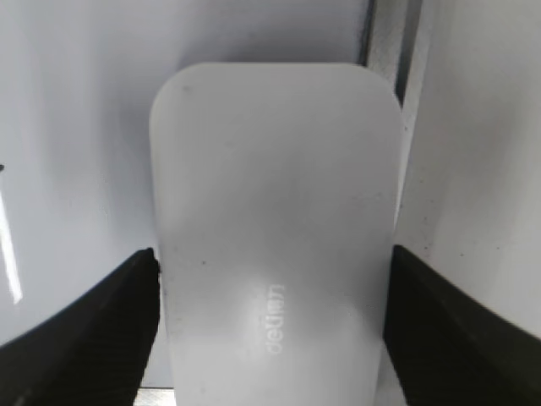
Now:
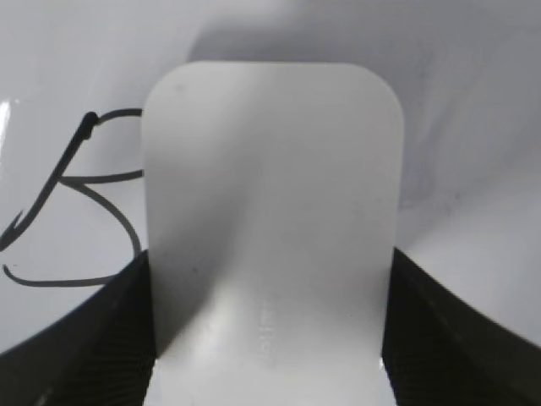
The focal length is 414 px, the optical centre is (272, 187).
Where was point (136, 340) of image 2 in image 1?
on the gripper
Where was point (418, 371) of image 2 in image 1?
on the gripper
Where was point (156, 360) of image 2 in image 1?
on the gripper
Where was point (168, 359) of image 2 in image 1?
moved
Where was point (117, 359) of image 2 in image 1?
on the gripper
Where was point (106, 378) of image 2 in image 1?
on the gripper
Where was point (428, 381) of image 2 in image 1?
on the gripper
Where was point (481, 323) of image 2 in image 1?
on the gripper
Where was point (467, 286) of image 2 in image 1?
out of view
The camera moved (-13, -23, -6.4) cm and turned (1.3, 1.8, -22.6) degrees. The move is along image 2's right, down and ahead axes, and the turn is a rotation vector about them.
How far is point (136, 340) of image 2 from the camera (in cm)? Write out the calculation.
In image 1: it moves with the camera, so can't triangulate
Depth ≈ 9.4 cm
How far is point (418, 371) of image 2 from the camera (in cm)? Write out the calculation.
In image 1: it moves with the camera, so can't triangulate
Depth ≈ 8.7 cm
